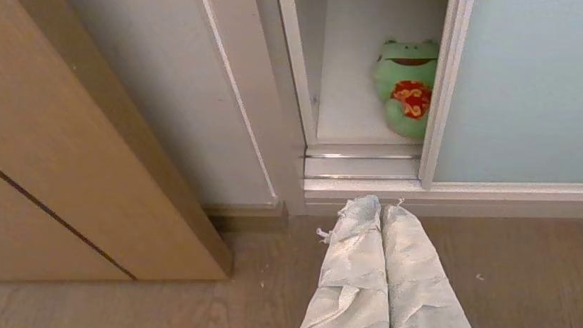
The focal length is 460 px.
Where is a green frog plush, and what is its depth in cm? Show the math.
Position in the image: (406, 62)
Edge pixels: (394, 131), (408, 42)
Span in pixels = √((408 − 394)² + (131 − 42)²) = 90 px
Real span ≈ 15.5 cm
Distance from the camera = focal length × real span ÷ span in pixels = 460 × 15.5 ÷ 90 = 79.2 cm
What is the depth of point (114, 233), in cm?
59.2
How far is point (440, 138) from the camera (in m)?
0.644
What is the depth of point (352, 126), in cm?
80.8
